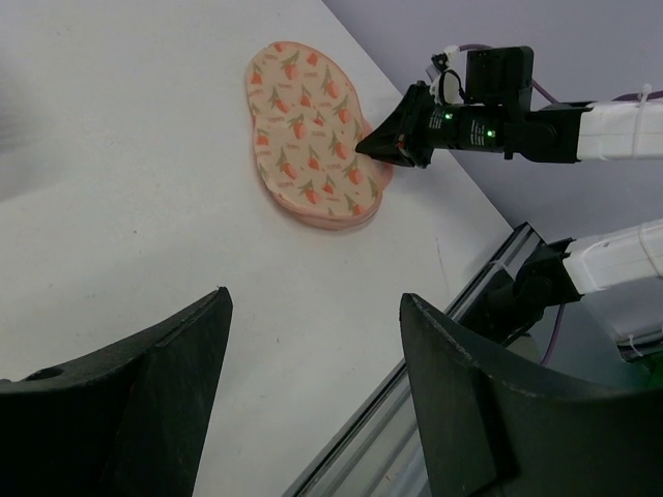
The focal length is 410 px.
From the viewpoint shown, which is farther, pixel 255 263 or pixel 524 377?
pixel 255 263

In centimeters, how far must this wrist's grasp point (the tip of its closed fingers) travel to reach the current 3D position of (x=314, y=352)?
30.1

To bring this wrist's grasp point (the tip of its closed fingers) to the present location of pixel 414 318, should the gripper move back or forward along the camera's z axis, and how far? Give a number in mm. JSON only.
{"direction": "back", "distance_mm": 21}

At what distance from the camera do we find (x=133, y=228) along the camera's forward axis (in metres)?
0.396

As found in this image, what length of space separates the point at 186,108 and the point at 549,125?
424 mm

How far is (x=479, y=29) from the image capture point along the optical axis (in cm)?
71.1

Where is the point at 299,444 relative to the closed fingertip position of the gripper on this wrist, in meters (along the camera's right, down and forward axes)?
(-0.023, 0.166, 0.234)

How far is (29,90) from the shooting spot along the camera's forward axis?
41.0 centimetres

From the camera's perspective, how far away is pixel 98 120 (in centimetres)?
43.3

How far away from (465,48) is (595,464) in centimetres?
74.5

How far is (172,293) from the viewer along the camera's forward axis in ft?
1.258

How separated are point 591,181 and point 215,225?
64.5 cm

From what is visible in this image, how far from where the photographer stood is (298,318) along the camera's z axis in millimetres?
446

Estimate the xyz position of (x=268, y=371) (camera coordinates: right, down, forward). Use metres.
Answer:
(-0.060, 0.119, 0.400)

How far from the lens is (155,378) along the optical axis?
8.8cm

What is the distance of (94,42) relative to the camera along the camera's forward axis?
0.479 metres

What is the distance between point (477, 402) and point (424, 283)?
0.515 meters

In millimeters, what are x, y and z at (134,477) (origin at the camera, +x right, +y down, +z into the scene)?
(-39, 45, 80)

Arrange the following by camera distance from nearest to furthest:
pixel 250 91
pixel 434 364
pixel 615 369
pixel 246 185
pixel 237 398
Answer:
pixel 434 364 → pixel 237 398 → pixel 246 185 → pixel 250 91 → pixel 615 369

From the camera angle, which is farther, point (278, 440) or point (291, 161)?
point (291, 161)

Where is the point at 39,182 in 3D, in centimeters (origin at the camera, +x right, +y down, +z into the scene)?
(-26.9, -6.4, 37.2)

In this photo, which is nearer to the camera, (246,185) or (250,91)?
(246,185)

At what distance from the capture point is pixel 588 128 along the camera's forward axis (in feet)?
1.366

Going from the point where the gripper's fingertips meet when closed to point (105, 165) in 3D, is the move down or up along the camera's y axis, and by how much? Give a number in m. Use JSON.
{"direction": "up", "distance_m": 0.106}

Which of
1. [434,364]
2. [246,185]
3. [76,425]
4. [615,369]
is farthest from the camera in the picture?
[615,369]

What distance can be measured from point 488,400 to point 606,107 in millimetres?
457

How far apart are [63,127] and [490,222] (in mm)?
665
